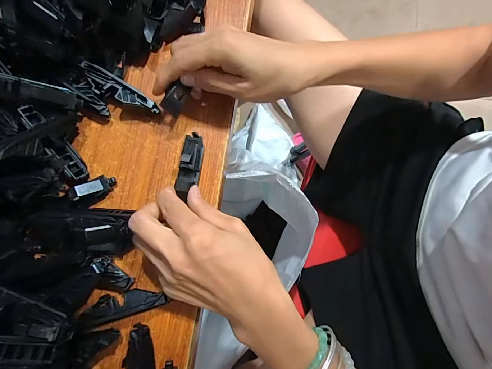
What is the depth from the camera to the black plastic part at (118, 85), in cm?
26.0
